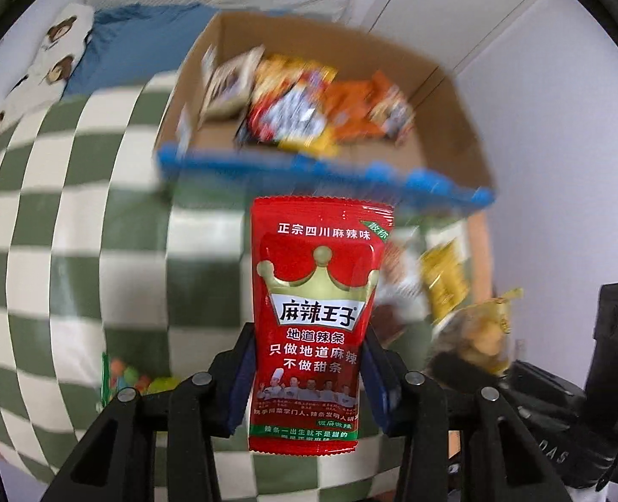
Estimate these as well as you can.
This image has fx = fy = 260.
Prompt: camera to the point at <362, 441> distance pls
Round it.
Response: 24 cm

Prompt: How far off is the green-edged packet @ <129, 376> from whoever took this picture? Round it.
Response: 19 cm

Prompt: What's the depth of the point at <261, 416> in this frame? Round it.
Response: 10 cm

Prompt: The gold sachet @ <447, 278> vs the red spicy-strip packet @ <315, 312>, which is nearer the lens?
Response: the red spicy-strip packet

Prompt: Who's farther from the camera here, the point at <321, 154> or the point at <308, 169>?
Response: the point at <321, 154>

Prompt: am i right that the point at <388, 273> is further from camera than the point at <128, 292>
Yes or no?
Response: yes

